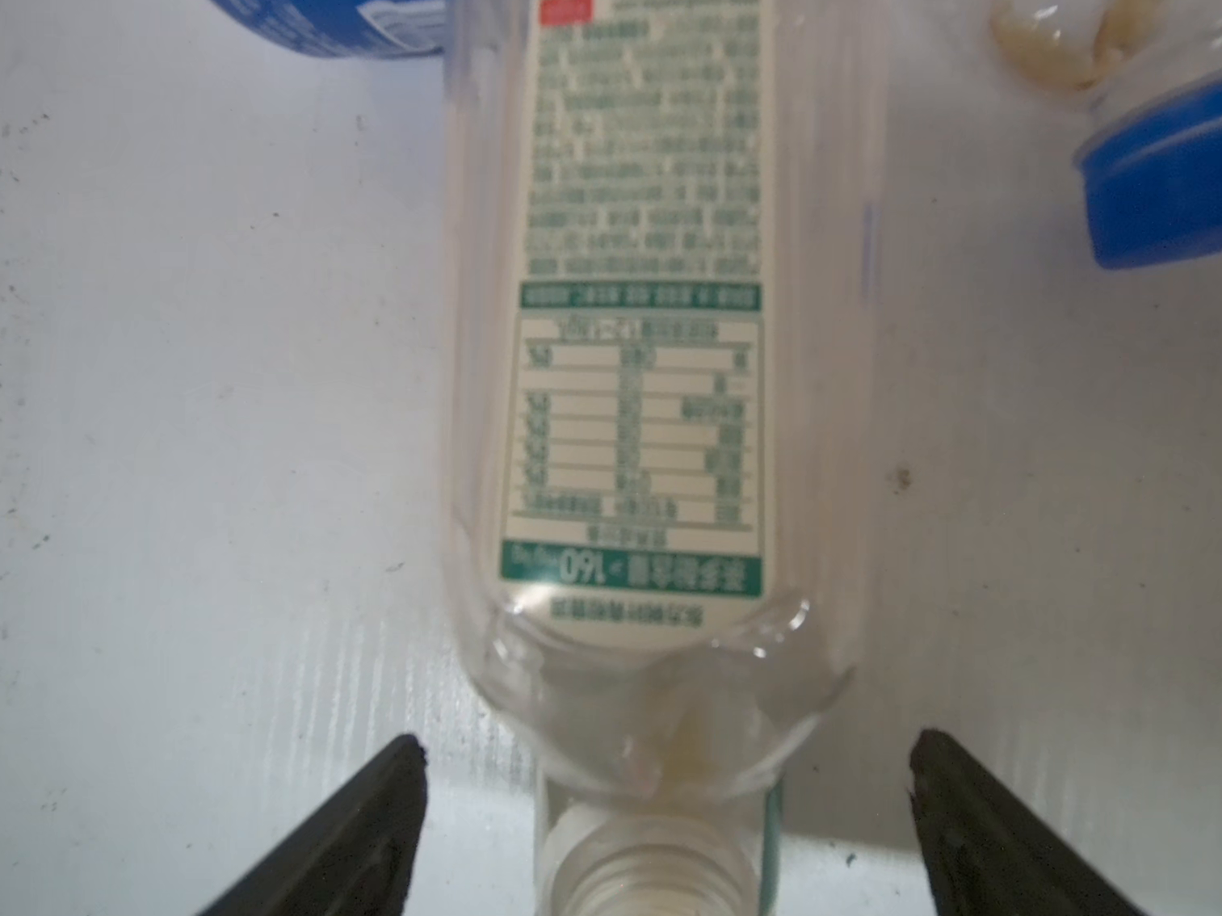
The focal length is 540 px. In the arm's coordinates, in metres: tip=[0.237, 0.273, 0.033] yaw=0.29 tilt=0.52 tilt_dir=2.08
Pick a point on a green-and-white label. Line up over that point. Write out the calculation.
Green-and-white label: at (637, 504)
Where the gripper would land: (680, 711)
Offset right in the picture: about 0.000 m
Offset up in the picture: about 0.044 m
Picture right, in the arm's axes = (cos(yaw), sin(yaw)) = (cos(0.29), sin(0.29)) = (0.958, 0.286)
Picture up, in the arm's axes = (-sin(yaw), cos(yaw)) = (-0.286, 0.958)
Move = offset right * picture right + offset up * picture up = 0.000 * (0.958, 0.286) + 0.044 * (-0.286, 0.958) = (-0.013, 0.042) m
New position = tip + move = (0.237, 0.273) + (-0.013, 0.042) = (0.224, 0.315) m
Distance to move = sqrt((-0.013)^2 + 0.042^2) = 0.044 m
Already lined up (within 0.02 m)? 0.044 >= 0.02, so no
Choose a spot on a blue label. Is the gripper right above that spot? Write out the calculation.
Blue label: at (320, 19)
Where the gripper would land: (680, 711)
Offset right in the picture: about -0.068 m
Offset up in the picture: about 0.129 m
Picture right, in the arm's axes = (cos(yaw), sin(yaw)) = (cos(0.29), sin(0.29)) = (0.958, 0.286)
Picture up, in the arm's axes = (-sin(yaw), cos(yaw)) = (-0.286, 0.958)
Move = offset right * picture right + offset up * picture up = -0.068 * (0.958, 0.286) + 0.129 * (-0.286, 0.958) = (-0.102, 0.104) m
New position = tip + move = (0.237, 0.273) + (-0.102, 0.104) = (0.135, 0.377) m
Distance to move = sqrt((-0.102)^2 + 0.104^2) = 0.146 m
Lined up (within 0.02 m)? 0.146 >= 0.02, so no
